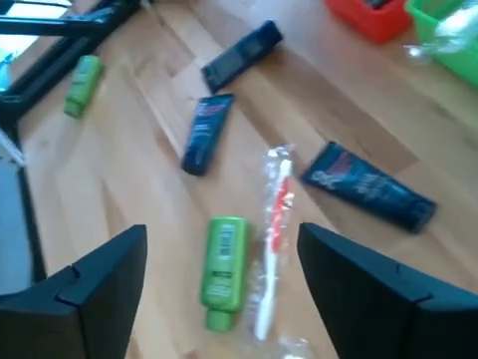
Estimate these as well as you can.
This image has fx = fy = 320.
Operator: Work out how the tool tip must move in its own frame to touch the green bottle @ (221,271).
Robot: 10 millimetres right, 117 millimetres down and 139 millimetres forward
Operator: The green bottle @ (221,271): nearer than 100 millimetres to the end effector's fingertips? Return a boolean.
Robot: False
